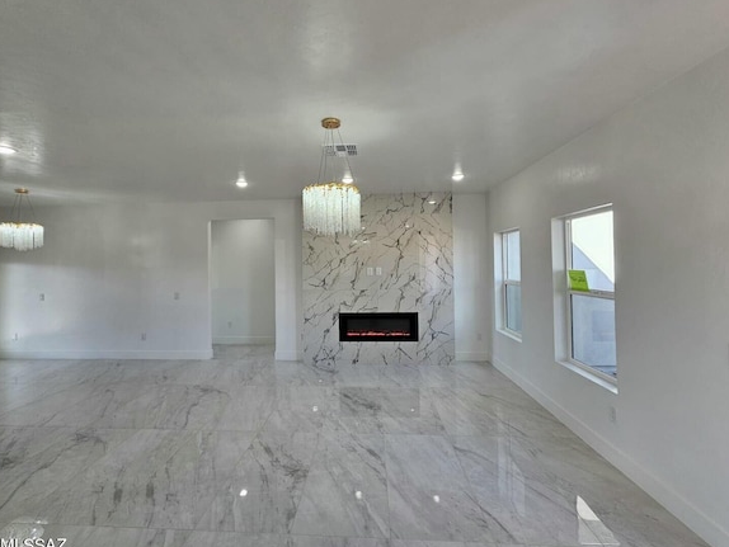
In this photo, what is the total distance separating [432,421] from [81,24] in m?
3.92

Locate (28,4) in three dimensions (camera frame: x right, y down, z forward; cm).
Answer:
(-143, -115, 154)

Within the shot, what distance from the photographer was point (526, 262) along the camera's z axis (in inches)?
180

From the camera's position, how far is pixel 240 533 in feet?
7.20

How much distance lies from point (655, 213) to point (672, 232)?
19cm

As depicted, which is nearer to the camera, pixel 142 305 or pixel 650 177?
pixel 650 177

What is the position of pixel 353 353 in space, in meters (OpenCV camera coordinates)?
(-0.19, 1.28, 6.10)

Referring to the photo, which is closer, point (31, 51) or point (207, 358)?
point (31, 51)

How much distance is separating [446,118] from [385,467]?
2.72 metres

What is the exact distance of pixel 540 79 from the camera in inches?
91.9

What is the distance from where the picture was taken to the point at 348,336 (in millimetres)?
6148

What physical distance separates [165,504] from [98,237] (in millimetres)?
5694

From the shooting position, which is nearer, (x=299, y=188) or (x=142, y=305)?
(x=299, y=188)

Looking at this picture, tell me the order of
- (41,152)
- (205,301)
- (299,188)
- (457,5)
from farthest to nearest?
(205,301)
(299,188)
(41,152)
(457,5)

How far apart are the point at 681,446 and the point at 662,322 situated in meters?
0.73

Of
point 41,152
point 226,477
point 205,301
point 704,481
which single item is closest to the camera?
point 704,481

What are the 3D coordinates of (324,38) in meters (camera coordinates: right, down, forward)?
(-0.20, -1.16, 1.84)

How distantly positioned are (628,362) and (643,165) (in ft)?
4.55

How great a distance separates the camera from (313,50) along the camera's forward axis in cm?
194

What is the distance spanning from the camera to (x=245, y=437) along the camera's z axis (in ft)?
11.3

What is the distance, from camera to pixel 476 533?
2234mm

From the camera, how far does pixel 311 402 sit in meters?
4.34

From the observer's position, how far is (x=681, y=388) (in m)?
2.38
